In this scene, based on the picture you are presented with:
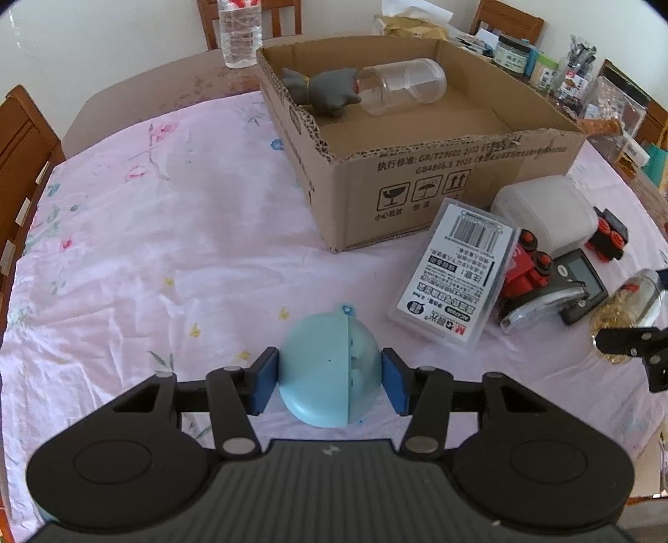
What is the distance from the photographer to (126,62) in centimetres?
76.5

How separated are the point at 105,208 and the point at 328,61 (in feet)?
0.949

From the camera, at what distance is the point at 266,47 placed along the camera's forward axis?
26.3 cm

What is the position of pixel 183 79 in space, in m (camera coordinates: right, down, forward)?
(-0.235, -0.322, 0.382)

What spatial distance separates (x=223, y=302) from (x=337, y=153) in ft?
0.469

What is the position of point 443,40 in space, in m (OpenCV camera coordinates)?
(0.151, -0.319, 0.303)

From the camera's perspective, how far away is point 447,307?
16.3 centimetres

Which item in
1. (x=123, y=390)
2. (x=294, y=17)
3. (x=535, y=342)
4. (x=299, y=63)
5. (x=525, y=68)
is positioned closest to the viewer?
(x=123, y=390)

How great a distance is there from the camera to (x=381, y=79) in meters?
0.242

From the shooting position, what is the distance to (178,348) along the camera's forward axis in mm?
164

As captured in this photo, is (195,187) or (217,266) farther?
(195,187)

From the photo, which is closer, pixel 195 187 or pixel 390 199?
pixel 390 199

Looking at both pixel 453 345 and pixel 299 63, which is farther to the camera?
pixel 299 63

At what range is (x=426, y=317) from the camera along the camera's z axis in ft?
0.543

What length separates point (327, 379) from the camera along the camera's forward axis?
13.1cm

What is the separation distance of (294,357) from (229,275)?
80 millimetres

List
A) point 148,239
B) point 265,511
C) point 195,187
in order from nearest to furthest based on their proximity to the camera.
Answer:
1. point 265,511
2. point 148,239
3. point 195,187

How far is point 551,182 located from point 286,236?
0.218m

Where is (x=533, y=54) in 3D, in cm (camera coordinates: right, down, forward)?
(41.2, -45.8, 39.9)

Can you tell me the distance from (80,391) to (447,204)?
0.267 m

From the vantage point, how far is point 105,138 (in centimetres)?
28.8

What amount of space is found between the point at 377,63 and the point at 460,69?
0.355ft

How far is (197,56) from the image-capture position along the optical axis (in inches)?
17.70
